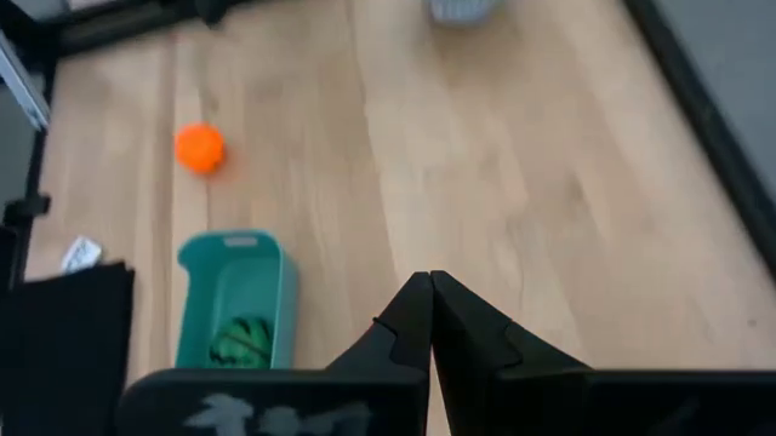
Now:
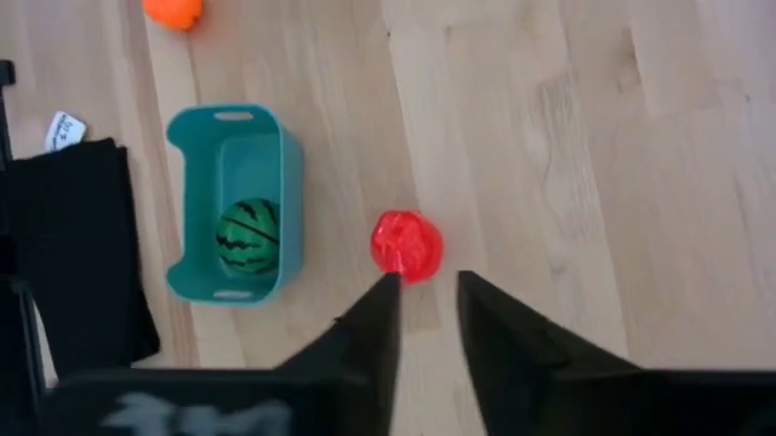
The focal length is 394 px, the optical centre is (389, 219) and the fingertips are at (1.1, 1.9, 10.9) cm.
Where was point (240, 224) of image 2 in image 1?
[235, 339]
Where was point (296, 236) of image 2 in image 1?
[287, 353]
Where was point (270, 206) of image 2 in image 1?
[265, 323]
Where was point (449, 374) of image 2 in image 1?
out of view
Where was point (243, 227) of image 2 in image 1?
[237, 342]
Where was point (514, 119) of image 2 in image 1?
[488, 248]
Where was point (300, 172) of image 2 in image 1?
[296, 290]
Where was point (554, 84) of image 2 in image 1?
[520, 218]
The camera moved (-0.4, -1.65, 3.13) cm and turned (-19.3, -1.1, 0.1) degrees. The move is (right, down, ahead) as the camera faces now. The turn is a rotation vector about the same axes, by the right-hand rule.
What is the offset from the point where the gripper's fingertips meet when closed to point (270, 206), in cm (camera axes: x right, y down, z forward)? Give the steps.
Match in image 1: (265, 323)
Lens distortion: small
Corrected for the turn = (265, 323) rotated by (19.3, 1.1, -0.1) degrees = (277, 188)
Shift in y = 188 - 206 = -18 px
Pixels from centre = 188 - 219 = -31 px
Depth = (focal length × move down - pixels from centre × move ahead) / shift = (394 × (-1.65) - (-31) × 3.13) / (-18) = (-650.1 - (-97.03)) / (-18) = -553.07 / (-18) = 30.7 cm
Right of the camera = (x - centre x) × depth / focal length = (270 - 389) × 30.7 / 394 = -9.3 cm
Down from the camera = (y - centre y) × depth / focal length = (206 - 219) × 30.7 / 394 = -1.0 cm
From the fingertips = (right, down, depth) - fingertips = (-9.3, -1.0, 30.7) - (1.1, 1.9, 10.9) = (-10.4, -2.9, 19.8) cm
Would the fingertips close on that exact spot? no
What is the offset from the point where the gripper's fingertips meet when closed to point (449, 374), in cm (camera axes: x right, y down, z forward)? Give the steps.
Match in image 1: out of view, so can't triangulate
Depth by eye ≈ 32.7 cm
Right of the camera ≈ 4.9 cm
Down from the camera ≈ 13.0 cm
From the fingertips = (right, down, depth) - fingertips = (4.9, 13.0, 32.7) - (1.1, 1.9, 10.9) = (3.8, 11.1, 21.8) cm
Would the fingertips close on that exact spot? no
